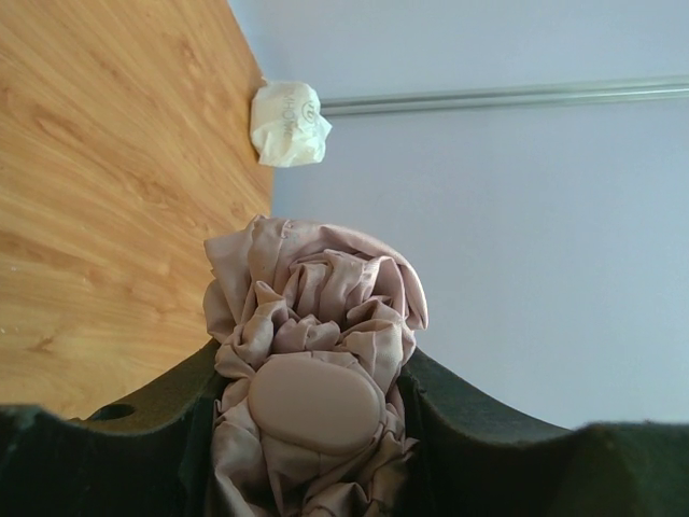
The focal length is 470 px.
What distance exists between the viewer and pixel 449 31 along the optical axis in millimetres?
754

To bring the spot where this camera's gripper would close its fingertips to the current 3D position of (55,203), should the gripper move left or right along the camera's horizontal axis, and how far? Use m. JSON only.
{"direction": "left", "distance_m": 0.201}

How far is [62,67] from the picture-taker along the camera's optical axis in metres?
0.33

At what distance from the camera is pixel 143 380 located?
0.44 metres

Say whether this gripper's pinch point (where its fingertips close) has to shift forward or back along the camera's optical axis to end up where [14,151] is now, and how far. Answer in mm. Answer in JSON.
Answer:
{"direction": "forward", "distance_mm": 142}

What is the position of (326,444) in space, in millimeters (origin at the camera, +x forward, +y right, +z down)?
(82, -3, 33)

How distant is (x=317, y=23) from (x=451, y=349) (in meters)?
0.58

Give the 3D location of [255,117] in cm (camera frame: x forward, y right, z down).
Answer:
(74.0, -14.4, -22.5)

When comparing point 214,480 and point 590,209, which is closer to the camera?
point 214,480

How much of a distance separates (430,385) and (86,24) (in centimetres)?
41.3

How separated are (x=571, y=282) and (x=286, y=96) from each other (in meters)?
0.57

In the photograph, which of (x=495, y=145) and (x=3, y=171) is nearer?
(x=3, y=171)

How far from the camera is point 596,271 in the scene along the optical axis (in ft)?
2.67

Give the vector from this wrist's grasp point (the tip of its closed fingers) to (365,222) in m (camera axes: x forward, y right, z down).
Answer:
(0.744, 0.048, -0.087)

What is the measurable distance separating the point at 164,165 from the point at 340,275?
43.5cm

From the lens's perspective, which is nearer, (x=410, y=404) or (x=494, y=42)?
(x=410, y=404)

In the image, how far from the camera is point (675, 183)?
83.0 cm

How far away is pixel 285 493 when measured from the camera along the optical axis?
0.08 m

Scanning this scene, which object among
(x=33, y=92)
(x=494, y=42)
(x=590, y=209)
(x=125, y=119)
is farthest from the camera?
(x=590, y=209)

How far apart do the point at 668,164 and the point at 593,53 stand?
235mm

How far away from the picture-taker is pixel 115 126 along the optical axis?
0.40 metres

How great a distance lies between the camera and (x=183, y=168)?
0.53 meters

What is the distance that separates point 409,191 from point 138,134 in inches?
22.12

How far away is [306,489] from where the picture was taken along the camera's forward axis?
8.4 cm

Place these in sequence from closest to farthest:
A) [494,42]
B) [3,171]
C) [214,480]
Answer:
[214,480]
[3,171]
[494,42]

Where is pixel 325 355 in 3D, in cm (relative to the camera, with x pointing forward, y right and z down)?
(9.2, -0.4, 1.9)

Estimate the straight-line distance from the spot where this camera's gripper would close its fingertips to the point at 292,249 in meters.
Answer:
0.04
